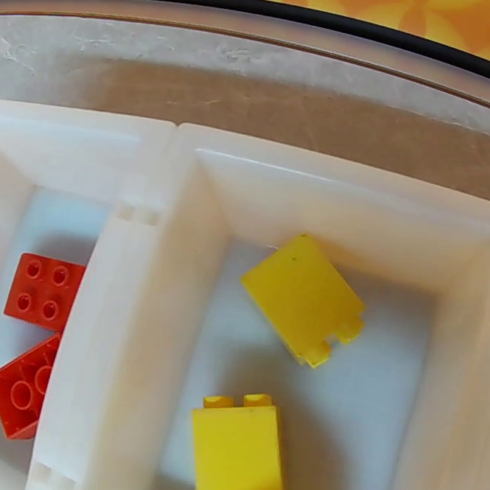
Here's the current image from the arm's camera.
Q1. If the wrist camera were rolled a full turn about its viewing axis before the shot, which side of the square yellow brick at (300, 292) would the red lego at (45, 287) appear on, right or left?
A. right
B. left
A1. B

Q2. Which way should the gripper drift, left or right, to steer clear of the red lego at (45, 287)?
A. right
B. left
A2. A

